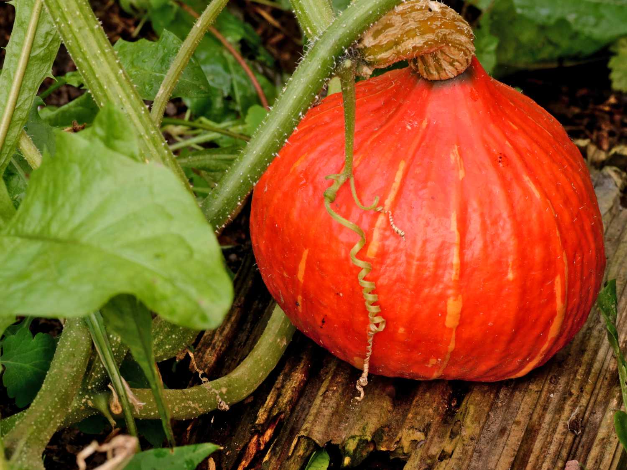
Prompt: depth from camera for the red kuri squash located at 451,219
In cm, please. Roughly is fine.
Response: Looking through the camera, the red kuri squash located at 451,219 is about 55 cm away.

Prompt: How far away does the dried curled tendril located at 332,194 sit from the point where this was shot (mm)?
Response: The distance between the lens and the dried curled tendril located at 332,194 is 549 mm.

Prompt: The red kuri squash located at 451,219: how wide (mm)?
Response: Edge to edge, the red kuri squash located at 451,219 spans 181 mm.

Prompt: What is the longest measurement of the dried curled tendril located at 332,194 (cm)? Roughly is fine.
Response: Measured end to end, the dried curled tendril located at 332,194 is approximately 16 cm.

